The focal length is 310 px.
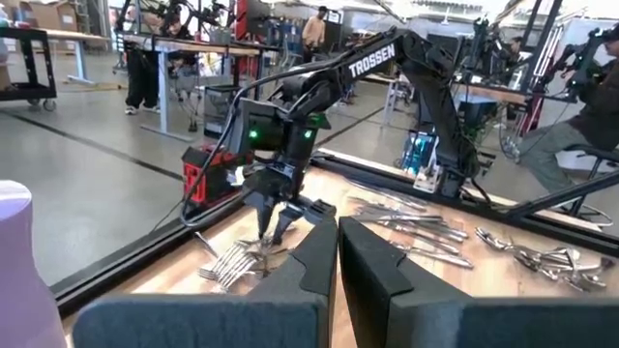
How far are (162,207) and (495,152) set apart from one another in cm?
335.3

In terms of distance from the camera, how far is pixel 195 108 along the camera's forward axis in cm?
377.3

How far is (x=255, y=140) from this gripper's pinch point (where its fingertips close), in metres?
0.326

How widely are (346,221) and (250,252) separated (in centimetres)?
42.6

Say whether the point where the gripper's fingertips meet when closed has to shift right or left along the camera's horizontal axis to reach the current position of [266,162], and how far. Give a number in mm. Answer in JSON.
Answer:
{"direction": "left", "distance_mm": 80}

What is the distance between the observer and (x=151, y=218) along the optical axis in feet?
6.362

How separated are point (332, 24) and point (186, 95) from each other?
2.477 metres

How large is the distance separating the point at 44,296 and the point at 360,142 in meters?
3.542

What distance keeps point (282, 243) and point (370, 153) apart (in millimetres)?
2890

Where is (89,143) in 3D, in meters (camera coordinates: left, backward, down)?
(2.091, -2.919, -0.312)

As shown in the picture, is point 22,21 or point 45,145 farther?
point 22,21

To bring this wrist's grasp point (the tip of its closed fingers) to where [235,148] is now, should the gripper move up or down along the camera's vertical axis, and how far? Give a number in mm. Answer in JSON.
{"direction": "up", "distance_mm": 57}

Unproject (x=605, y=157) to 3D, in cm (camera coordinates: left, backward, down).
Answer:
(-168.1, -177.0, -11.2)

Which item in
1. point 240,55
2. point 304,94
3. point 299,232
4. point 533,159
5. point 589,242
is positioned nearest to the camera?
point 304,94

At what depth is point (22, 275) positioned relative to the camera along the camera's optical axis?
0.202 metres

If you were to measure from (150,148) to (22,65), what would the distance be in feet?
7.268

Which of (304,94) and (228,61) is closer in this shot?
(304,94)

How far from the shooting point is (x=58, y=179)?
224.2cm

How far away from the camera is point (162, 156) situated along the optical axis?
9.441 ft

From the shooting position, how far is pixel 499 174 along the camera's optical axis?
301.2 cm

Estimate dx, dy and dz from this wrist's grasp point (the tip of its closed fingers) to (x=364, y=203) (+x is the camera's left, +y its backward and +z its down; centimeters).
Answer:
(-10.9, -60.0, 4.2)

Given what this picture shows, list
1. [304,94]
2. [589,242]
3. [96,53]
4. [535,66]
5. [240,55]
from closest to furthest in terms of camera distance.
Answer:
[304,94] < [589,242] < [535,66] < [240,55] < [96,53]

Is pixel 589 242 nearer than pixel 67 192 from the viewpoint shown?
Yes

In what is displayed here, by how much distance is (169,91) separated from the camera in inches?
135.52

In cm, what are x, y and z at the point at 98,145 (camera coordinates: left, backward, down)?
(201.0, -292.1, -29.4)

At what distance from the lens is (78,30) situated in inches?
173.68

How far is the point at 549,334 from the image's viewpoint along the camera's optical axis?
35mm
